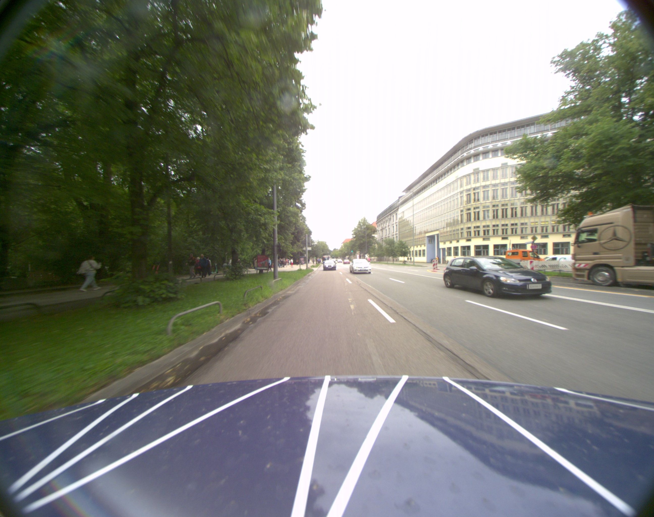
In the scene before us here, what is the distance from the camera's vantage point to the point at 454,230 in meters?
46.3

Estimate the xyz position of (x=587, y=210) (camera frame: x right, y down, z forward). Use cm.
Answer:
(1815, -357, 1612)

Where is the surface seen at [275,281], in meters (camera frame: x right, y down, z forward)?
(-2.94, 1.13, 12.70)

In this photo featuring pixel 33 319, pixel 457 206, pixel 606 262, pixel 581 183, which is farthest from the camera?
pixel 457 206

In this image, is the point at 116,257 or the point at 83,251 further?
the point at 116,257

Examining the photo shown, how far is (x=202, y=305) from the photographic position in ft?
24.0

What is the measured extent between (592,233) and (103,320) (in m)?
20.3

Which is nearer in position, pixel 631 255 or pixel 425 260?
pixel 631 255

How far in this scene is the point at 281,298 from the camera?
10.1 m

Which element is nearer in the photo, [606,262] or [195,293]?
[195,293]

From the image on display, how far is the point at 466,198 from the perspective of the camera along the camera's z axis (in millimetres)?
42462

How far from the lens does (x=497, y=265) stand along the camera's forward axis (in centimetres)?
2382

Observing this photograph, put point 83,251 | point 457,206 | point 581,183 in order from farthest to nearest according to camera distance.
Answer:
1. point 457,206
2. point 581,183
3. point 83,251

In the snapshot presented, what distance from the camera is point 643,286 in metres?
9.80

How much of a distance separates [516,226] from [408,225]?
34168 millimetres

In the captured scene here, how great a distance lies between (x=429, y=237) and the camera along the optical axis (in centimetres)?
5875

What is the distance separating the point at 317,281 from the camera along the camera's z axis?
55.7ft

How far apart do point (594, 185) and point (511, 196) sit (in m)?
26.6

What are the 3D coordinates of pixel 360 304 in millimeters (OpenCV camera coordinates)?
(1168, 1586, 8340)

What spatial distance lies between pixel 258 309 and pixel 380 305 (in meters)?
4.20

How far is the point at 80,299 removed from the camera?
9.01m

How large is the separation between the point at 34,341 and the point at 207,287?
7627mm

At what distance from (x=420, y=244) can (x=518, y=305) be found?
58.7m
